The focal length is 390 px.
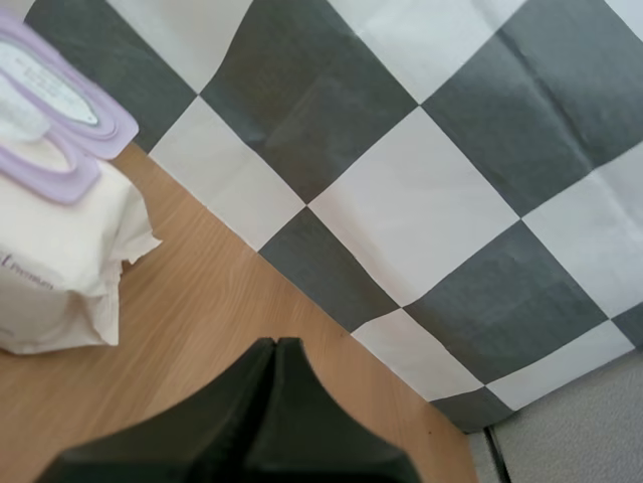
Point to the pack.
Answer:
[50,262]

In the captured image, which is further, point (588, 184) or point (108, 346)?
point (588, 184)

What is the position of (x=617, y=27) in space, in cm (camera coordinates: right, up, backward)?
(21.3, 15.8, -28.0)

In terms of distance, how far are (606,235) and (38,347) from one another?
43.3 centimetres

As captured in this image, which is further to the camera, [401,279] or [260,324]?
[401,279]

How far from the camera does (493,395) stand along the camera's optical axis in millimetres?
471

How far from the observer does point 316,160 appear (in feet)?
1.323

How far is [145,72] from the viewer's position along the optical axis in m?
0.370

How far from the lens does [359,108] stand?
36.7 centimetres

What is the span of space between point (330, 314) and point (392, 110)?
224mm

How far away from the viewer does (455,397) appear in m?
0.498

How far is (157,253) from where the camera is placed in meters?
0.266

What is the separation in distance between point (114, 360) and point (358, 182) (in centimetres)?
27.3

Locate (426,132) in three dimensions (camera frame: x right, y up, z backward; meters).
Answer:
(0.093, 0.102, -0.351)

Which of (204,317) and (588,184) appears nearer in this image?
(204,317)

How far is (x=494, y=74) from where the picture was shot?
0.311 meters

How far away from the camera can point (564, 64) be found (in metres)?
0.295

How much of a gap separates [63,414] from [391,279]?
12.96 inches
